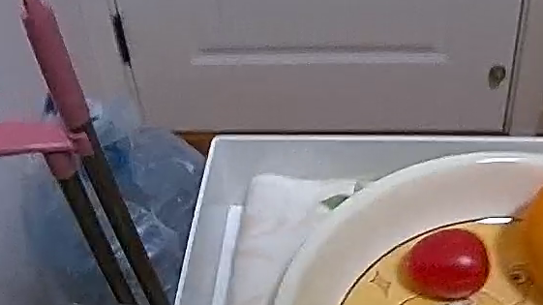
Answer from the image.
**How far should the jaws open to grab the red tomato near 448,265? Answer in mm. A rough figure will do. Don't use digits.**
thirty-five millimetres

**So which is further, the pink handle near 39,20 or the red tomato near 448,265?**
the pink handle

